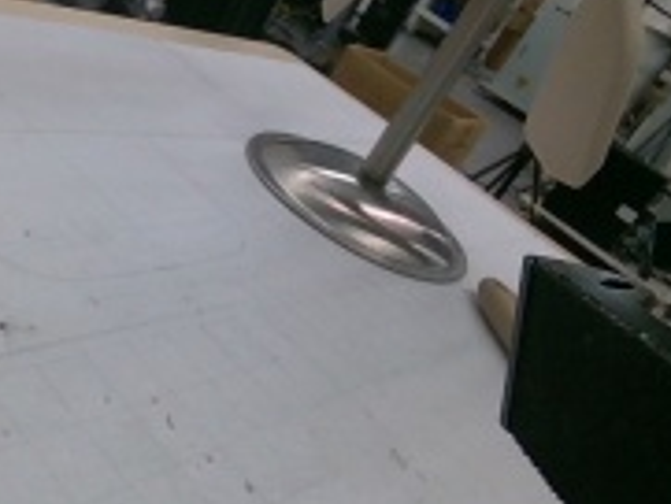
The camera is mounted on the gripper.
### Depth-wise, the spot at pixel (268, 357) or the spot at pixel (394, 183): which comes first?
the spot at pixel (268, 357)

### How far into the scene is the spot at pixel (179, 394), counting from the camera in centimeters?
25.6 cm

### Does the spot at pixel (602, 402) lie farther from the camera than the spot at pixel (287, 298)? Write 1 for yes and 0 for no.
0

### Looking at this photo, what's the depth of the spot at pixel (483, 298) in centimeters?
45.1 cm

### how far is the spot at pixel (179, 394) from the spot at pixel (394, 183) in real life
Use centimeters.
29.9 cm

